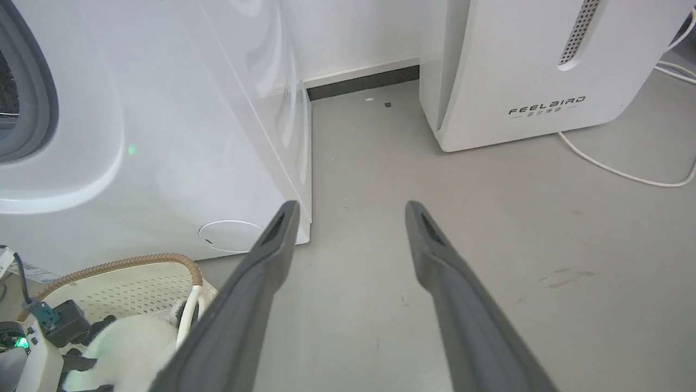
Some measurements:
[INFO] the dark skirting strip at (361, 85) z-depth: 81 cm
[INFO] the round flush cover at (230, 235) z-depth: 44 cm
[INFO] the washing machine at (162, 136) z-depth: 28 cm
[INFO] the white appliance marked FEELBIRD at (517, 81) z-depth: 44 cm
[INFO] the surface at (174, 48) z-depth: 22 cm
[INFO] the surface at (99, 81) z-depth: 25 cm
